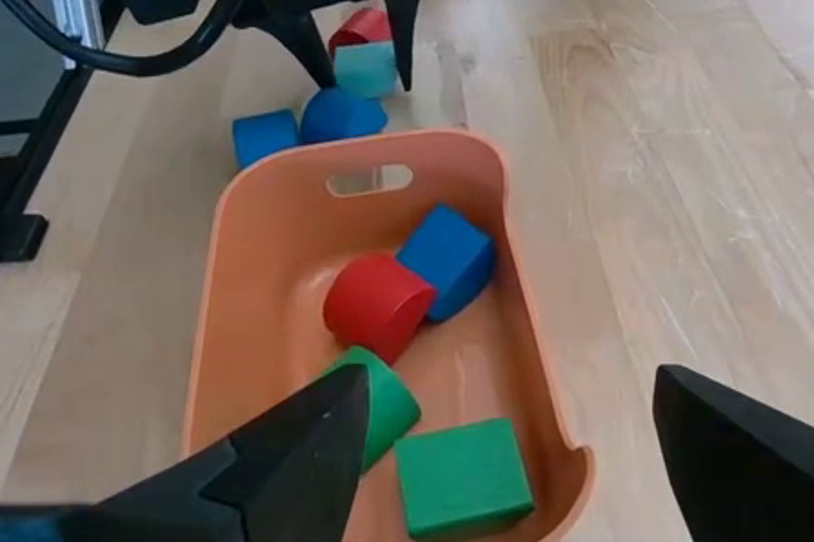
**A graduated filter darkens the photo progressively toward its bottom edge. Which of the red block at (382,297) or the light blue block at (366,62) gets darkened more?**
the red block

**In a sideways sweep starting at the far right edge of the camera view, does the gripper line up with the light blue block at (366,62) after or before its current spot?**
after

